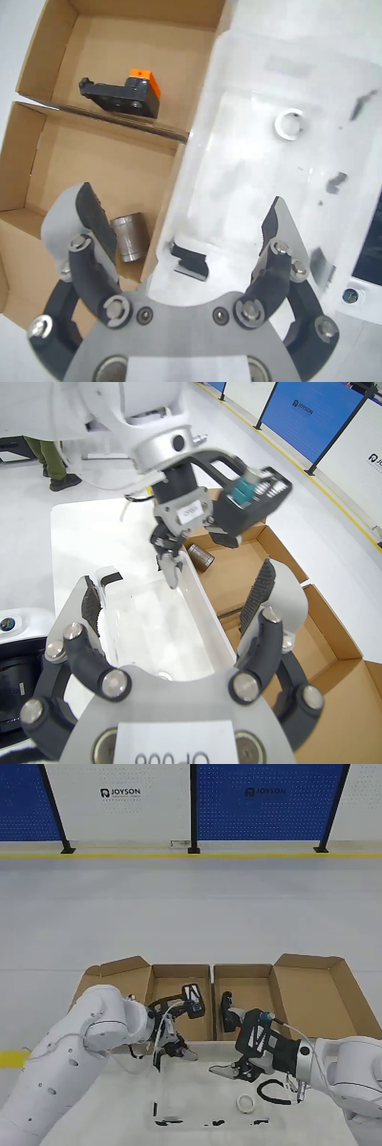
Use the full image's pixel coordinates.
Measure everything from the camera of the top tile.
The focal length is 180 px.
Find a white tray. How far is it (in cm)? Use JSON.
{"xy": [244, 176], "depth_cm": 29.3}
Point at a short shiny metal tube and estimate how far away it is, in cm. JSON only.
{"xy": [127, 238], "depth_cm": 27.7}
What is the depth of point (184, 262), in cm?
22.9
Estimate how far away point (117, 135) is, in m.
0.33
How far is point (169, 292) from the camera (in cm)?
31.8
